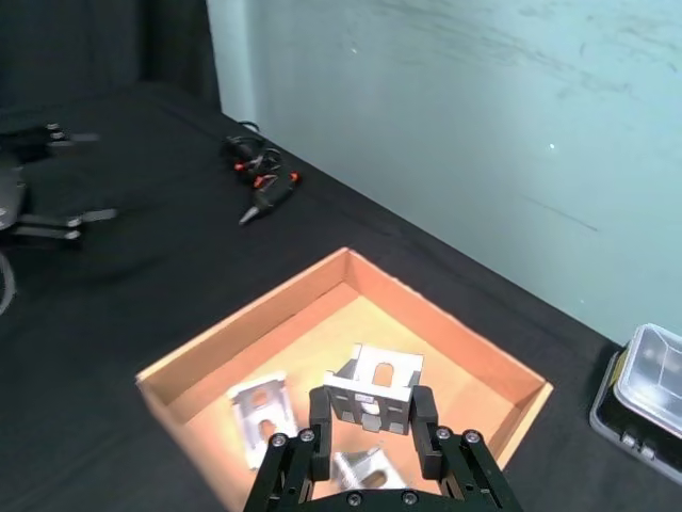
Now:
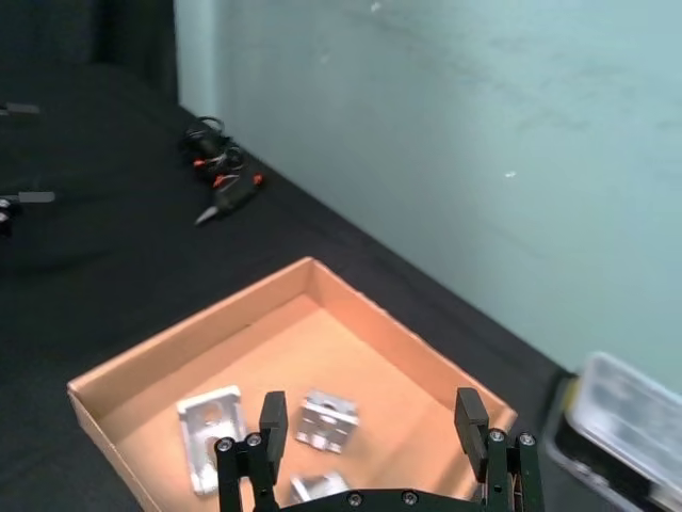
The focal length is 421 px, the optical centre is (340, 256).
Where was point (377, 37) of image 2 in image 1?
[404, 22]
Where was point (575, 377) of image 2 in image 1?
[625, 349]
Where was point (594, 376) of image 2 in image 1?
[640, 347]
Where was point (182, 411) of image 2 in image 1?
[234, 396]
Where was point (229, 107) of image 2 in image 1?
[268, 108]
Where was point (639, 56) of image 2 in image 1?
out of view
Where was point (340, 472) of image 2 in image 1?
[382, 447]
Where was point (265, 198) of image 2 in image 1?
[303, 194]
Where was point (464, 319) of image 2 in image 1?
[504, 298]
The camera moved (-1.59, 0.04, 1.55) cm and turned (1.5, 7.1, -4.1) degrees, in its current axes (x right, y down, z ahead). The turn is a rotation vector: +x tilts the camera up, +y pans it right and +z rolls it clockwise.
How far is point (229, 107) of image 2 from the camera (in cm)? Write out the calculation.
Match in image 1: (268, 108)
Lens distortion: small
Corrected for the turn = (268, 108) rotated by (-1.5, -7.1, 4.1) degrees = (225, 110)
Shift in x = 225 - 229 = -4 px, too small to triangulate
Depth ≈ 101.4 cm
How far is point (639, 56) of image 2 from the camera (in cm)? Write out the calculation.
Match in image 1: out of view, so can't triangulate
Depth ≈ 48.4 cm
